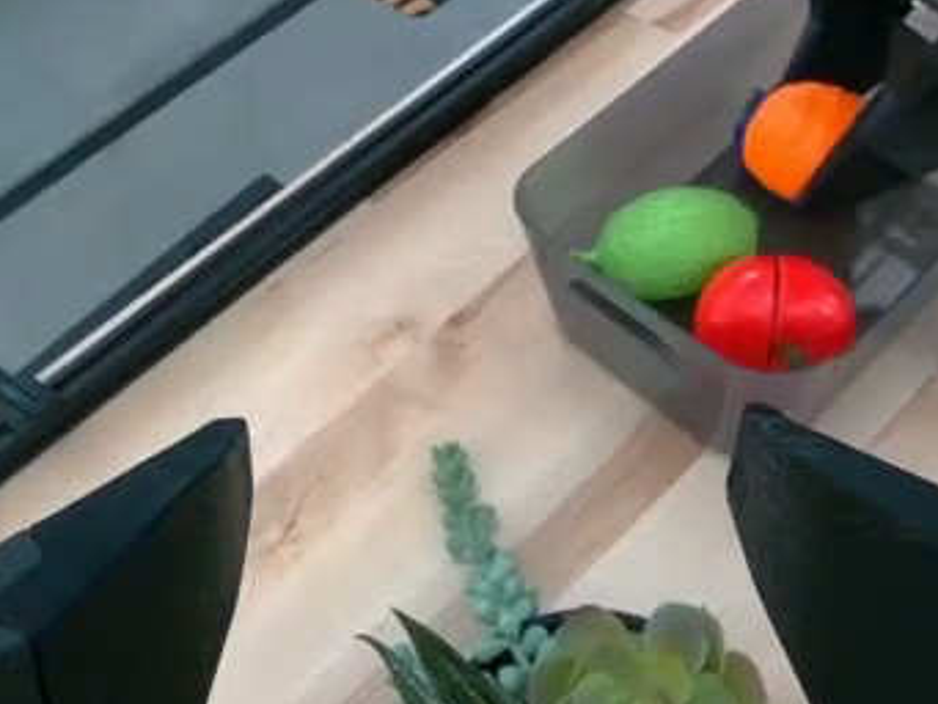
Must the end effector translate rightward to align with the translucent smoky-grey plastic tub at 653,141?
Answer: Yes
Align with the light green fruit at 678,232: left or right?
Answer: Right, that's it.
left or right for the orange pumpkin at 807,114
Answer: From what I can see, right.
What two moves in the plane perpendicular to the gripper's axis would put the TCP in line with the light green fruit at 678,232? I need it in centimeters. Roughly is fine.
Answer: It's 11cm to the right and 5cm down in the gripper's frame.
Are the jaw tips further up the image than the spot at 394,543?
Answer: Yes.
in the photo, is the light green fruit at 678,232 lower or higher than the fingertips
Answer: The light green fruit at 678,232 is higher in the photo.
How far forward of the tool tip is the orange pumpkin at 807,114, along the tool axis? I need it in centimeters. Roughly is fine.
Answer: About 27cm along the axis.
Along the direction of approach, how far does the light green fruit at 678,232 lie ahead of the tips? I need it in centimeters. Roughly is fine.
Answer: 27cm or so.
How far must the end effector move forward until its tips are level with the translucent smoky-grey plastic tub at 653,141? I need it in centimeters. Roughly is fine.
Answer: 32cm more.
